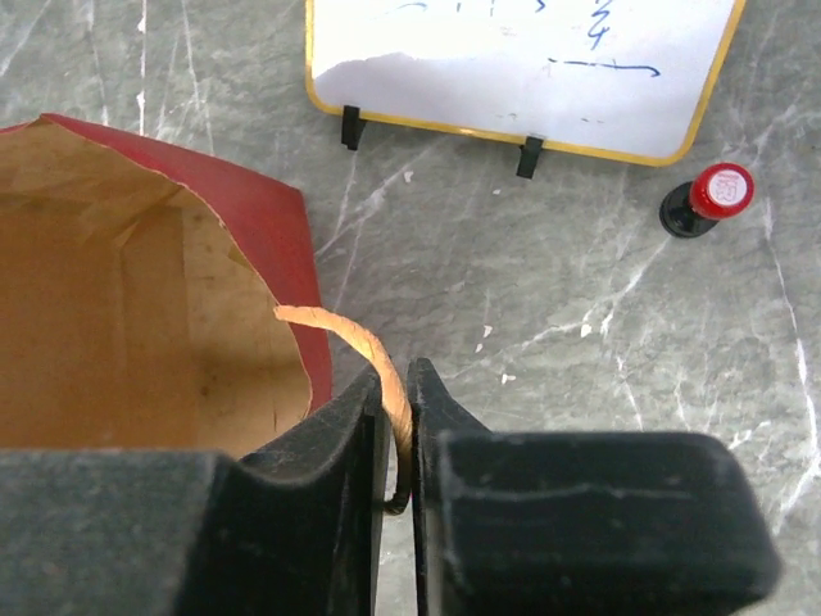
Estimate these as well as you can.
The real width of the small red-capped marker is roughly 1.2 inches.
